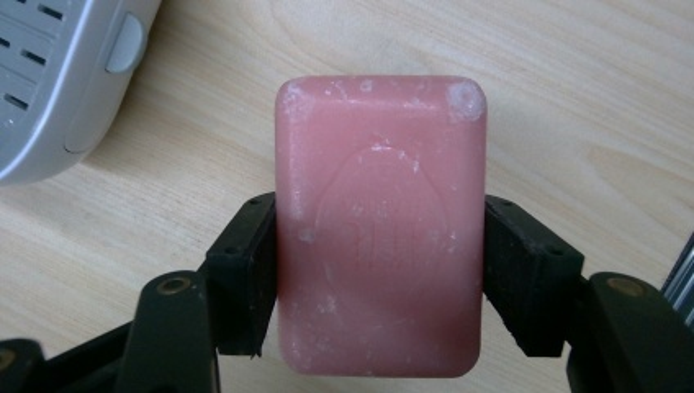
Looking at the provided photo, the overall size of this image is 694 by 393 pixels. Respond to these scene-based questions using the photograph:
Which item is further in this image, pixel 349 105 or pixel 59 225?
pixel 59 225

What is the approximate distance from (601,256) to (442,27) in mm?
125

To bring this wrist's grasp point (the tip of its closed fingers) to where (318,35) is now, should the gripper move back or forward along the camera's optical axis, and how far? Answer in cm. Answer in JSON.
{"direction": "forward", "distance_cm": 4.2}

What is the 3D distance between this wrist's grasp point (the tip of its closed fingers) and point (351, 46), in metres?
0.085

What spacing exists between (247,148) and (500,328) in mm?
142

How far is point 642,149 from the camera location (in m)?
0.155

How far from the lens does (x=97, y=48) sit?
11.0 cm

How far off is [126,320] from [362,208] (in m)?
0.147

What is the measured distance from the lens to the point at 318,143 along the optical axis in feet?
0.270

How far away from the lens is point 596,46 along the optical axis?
6.00 inches

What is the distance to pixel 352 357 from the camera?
0.085 metres

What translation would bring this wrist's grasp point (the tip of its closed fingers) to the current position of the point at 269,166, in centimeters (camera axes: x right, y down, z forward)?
(-4.3, -2.2, 4.7)

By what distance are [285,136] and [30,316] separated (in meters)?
0.175

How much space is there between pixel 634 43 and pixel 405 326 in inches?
6.36

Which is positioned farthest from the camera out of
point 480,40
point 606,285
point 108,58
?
point 480,40

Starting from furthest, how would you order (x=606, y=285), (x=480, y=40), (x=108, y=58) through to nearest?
(x=480, y=40) > (x=108, y=58) > (x=606, y=285)

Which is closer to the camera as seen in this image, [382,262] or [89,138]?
[382,262]

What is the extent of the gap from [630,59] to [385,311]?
0.158m

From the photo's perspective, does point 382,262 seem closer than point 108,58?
Yes

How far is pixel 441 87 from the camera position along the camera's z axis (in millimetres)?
81

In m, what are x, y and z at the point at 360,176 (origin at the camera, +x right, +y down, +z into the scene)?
(0.004, -0.005, 0.082)

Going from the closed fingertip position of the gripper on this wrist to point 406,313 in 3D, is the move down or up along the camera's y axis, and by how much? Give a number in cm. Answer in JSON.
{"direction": "down", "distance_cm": 1.9}

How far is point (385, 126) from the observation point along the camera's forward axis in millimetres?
81

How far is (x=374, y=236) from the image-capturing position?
0.083m

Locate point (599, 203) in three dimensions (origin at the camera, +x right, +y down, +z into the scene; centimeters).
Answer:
(11.4, 0.3, 15.7)

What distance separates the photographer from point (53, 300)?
167 mm

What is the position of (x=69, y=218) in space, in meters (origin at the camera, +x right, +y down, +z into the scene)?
(-0.128, 0.010, 0.163)
